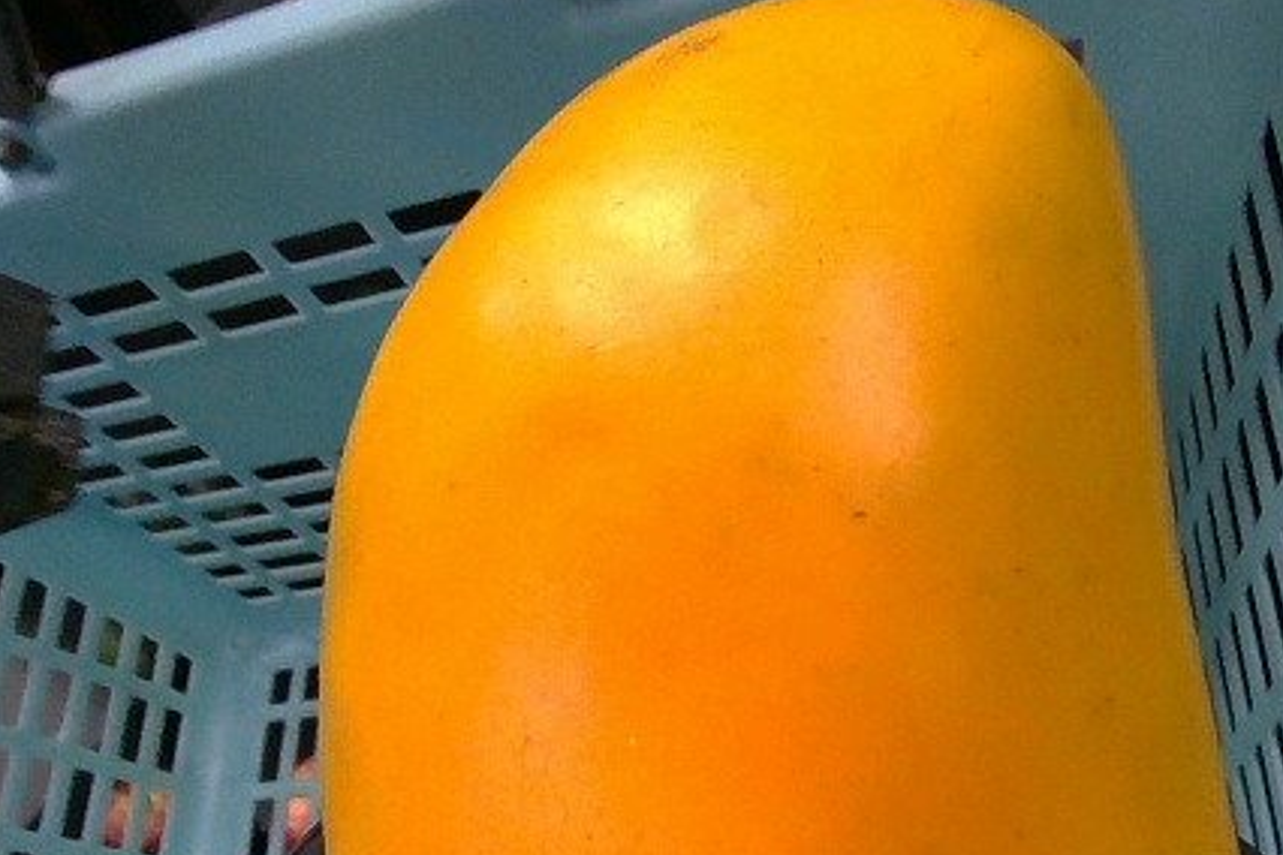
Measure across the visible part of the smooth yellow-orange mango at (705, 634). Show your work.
Actual span ~ 5.3 cm
Opposite edges: (327, 641), (1188, 626)
Apparent span = sqrt((1188 - 327)**2 + (641 - 626)**2) = 861 px
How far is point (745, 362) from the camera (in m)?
0.064
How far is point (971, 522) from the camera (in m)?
0.064
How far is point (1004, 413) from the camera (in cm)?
6.6
